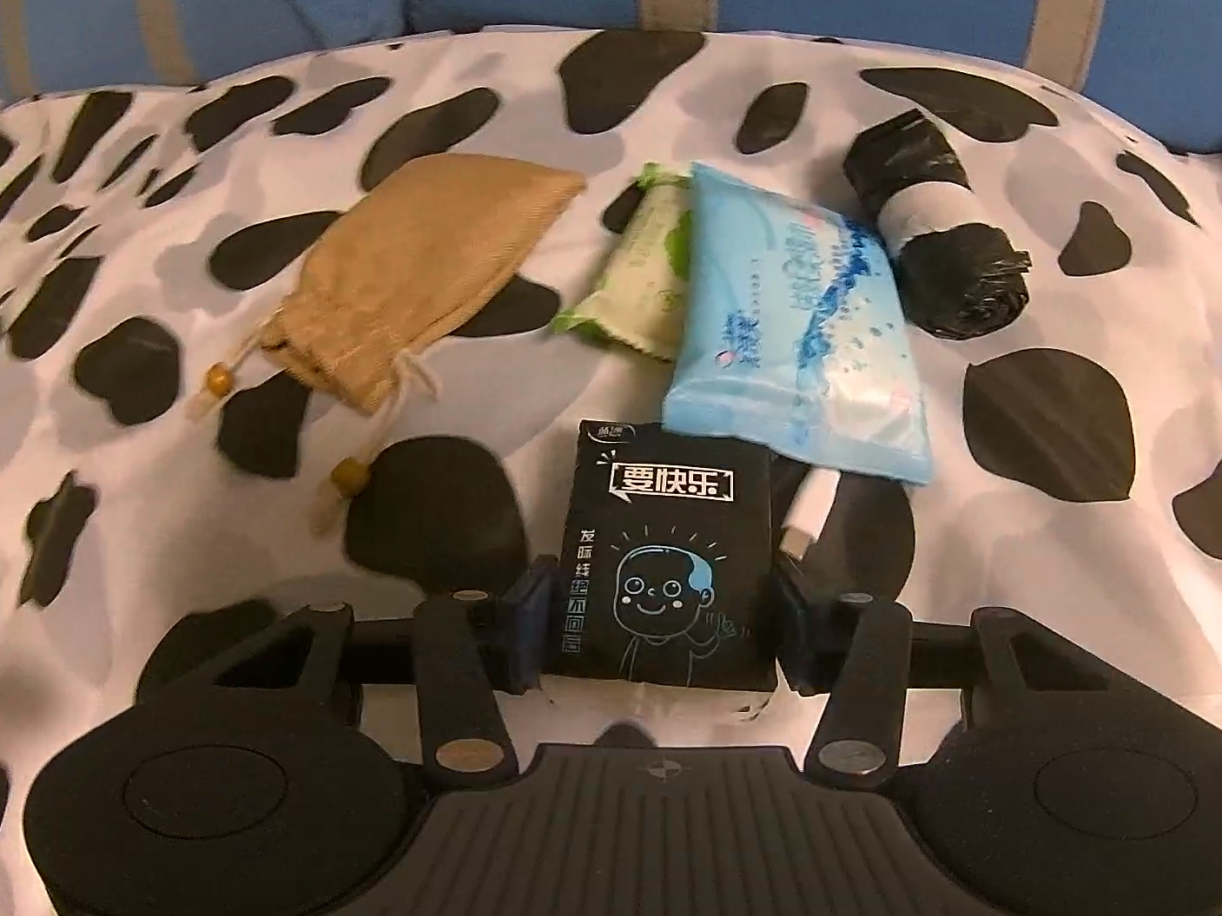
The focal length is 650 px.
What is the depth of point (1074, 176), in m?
0.236
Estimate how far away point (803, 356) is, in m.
0.179
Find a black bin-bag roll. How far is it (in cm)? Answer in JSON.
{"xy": [942, 237], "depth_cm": 20.6}
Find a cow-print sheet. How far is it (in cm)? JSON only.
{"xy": [1106, 592], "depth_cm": 14.4}
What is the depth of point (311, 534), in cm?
17.6
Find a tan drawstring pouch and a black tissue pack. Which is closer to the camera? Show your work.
Tan drawstring pouch: at (411, 280), depth ~ 21.9 cm
Black tissue pack: at (672, 556), depth ~ 12.7 cm
Depths: 12.7 < 21.9
Closer: black tissue pack
